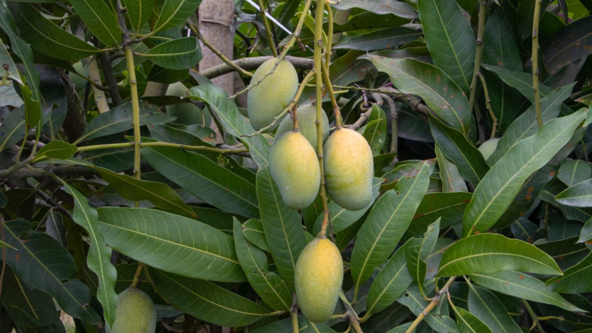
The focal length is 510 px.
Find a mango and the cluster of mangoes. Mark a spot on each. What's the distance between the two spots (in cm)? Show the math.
Mango: at (318, 280), depth ≈ 60.7 cm
Cluster of mangoes: at (308, 179), depth ≈ 58.2 cm
Offset in the image plane ≈ 12.2 cm
Depth offset = 60.7 - 58.2 = 2.5 cm
Distance = sqrt(offset in the image plane^2 + depth offset^2) = sqrt(12.2^2 + 2.5^2) = 12.5 cm
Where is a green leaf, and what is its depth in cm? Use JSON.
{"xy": [171, 242], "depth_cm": 71.6}
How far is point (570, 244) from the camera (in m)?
0.858
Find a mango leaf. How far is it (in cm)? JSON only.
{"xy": [97, 252], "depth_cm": 66.4}
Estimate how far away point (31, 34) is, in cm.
85.3
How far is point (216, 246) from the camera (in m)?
0.750
